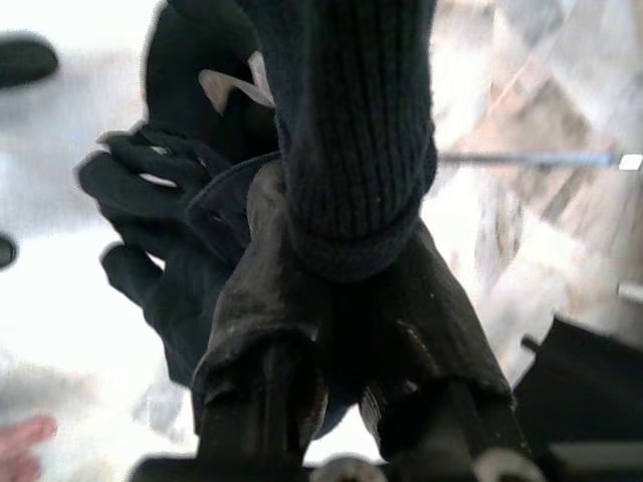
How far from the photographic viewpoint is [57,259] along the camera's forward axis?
2.125 feet

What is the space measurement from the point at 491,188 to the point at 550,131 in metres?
0.225

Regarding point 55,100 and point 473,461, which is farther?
point 55,100

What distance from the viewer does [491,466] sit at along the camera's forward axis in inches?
2.57

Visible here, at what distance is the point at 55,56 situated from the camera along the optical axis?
60.1 centimetres

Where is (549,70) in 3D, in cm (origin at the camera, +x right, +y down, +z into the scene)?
(54.8, -41.0, 98.9)

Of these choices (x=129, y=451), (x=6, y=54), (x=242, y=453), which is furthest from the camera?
(x=129, y=451)

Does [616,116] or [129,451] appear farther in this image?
[616,116]

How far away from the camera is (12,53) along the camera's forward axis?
560mm

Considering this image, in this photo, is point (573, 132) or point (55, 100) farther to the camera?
point (573, 132)

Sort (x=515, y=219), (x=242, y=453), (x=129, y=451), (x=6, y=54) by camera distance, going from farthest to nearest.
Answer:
(x=515, y=219), (x=129, y=451), (x=6, y=54), (x=242, y=453)

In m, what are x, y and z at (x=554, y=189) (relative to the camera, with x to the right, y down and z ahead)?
(0.606, -0.130, 1.071)

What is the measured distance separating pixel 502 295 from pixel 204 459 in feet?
3.633

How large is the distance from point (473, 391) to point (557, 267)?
1.213 metres

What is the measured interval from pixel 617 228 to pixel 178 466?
144.2cm

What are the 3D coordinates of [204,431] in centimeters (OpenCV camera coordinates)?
(-2.0, 3.3, 6.9)

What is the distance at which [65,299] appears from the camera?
0.661 metres

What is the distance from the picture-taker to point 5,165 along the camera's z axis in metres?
0.603

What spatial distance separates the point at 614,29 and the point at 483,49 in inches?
17.18

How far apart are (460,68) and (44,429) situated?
994 mm

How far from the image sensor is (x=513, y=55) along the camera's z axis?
941 millimetres

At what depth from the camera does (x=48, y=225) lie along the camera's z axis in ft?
2.086

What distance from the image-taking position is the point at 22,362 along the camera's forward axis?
2.130 ft
